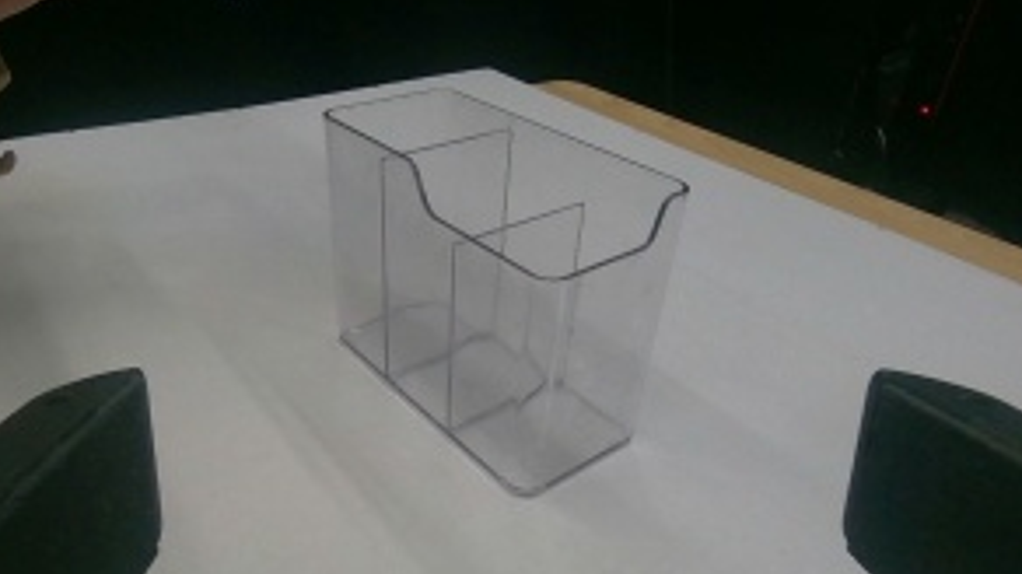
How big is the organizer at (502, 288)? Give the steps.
True size: about 12.1 cm
Opposite edges: (446, 432), (514, 118)
Apparent size = sqrt((514 - 446)^2 + (432 - 118)^2) = 321 px
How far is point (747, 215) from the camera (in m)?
0.462
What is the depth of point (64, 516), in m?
0.064
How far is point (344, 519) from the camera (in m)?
0.253
